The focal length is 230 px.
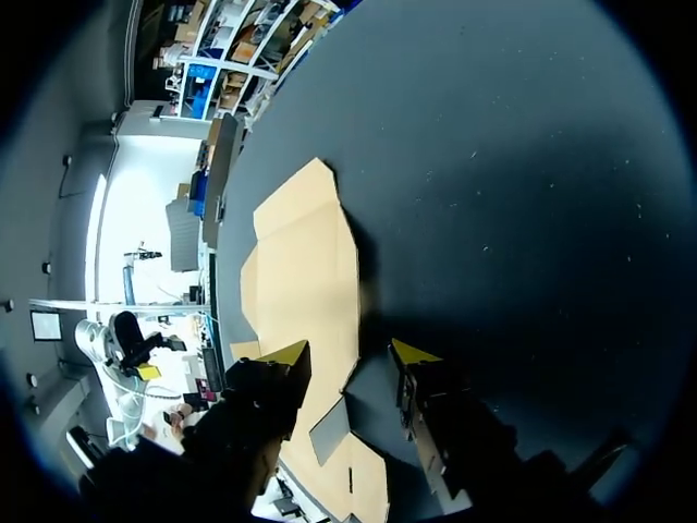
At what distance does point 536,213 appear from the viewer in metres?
0.06

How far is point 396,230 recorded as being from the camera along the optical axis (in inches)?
4.69

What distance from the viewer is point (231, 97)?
6.775 feet

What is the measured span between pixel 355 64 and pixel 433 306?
0.680ft

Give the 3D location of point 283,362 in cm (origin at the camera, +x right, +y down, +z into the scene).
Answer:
(-2.8, 4.2, 8.7)

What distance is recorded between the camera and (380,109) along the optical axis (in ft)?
0.42

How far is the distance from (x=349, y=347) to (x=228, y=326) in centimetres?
52.9

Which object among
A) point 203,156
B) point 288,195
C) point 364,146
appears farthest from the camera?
point 203,156

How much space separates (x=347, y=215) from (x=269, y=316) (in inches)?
7.08

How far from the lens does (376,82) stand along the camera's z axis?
131mm

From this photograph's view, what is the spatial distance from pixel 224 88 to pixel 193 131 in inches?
37.11

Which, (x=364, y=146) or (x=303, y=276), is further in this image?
(x=303, y=276)

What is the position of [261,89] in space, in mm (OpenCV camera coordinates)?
(-1116, -2152, 2114)

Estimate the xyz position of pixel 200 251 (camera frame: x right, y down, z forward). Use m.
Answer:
(-1.764, -0.126, 2.282)

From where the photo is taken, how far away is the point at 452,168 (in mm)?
93

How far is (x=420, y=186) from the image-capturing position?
10.7cm

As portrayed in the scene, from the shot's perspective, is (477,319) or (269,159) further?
(269,159)

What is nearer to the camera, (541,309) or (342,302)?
(541,309)

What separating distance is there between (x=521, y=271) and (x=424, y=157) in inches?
2.86

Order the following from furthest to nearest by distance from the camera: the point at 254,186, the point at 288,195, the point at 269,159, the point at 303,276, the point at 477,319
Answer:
the point at 254,186 > the point at 269,159 > the point at 288,195 > the point at 303,276 > the point at 477,319

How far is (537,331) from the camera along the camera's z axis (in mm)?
62

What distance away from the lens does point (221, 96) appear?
6.523 feet

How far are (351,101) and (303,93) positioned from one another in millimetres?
131
